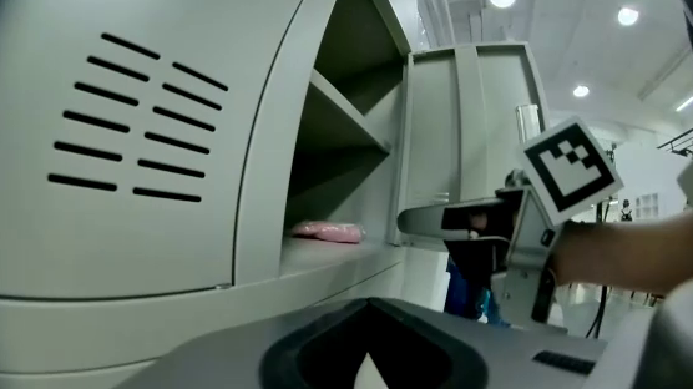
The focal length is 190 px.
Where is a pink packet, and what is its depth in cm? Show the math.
Pixel: (327, 230)
Edge pixels: (292, 228), (362, 234)
Span in the image = sqrt((362 - 292)**2 + (234 - 228)**2) = 70 px
Physical span ~ 11.8 cm
Depth = focal length * physical span / span in the image = 190 * 11.8 / 70 = 32.0 cm
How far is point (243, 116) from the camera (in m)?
0.083
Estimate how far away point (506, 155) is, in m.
0.262
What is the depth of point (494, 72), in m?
0.274
